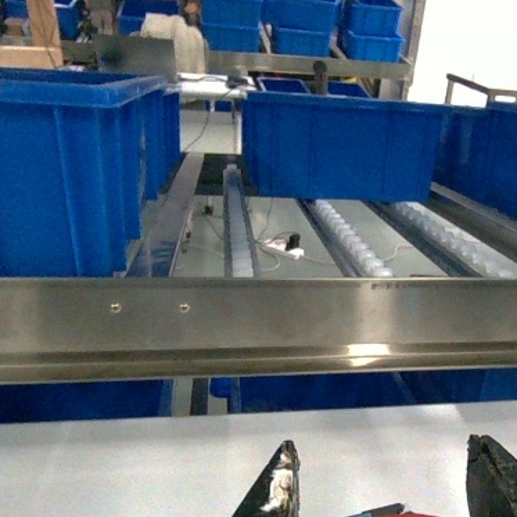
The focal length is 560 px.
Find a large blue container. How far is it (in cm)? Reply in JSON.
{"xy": [311, 146], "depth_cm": 92.5}
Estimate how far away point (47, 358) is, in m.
0.472
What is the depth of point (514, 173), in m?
0.877
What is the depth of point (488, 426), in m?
0.625
